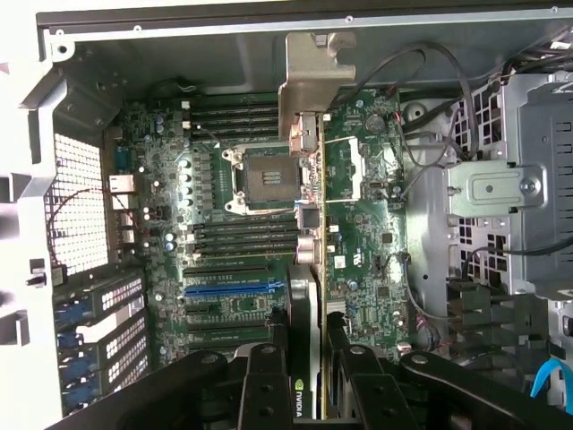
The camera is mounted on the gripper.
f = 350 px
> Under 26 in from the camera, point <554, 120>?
Yes
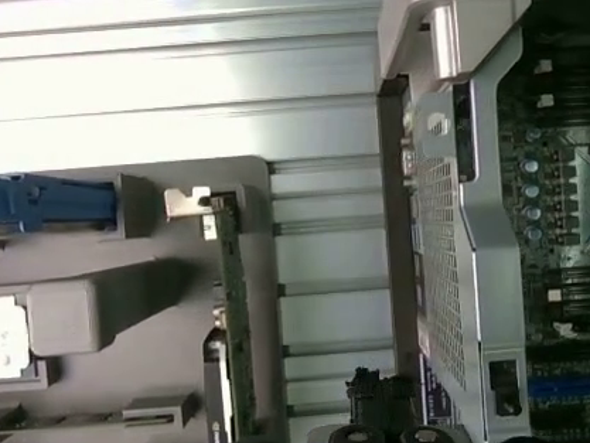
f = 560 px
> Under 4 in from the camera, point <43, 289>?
No
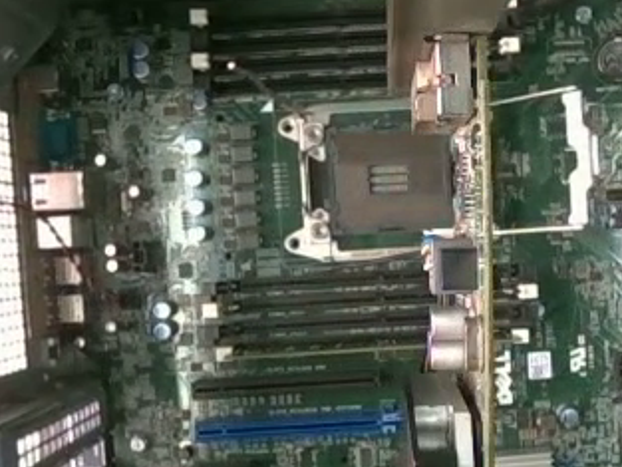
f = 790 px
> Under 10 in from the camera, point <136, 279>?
No
